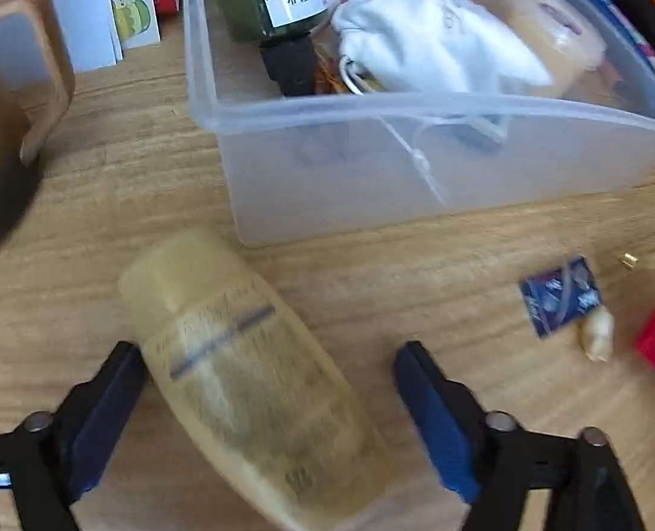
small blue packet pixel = [561, 296]
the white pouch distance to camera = 12.9cm
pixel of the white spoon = no white spoon visible
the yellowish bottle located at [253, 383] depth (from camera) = 9.2cm
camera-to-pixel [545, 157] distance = 12.0cm
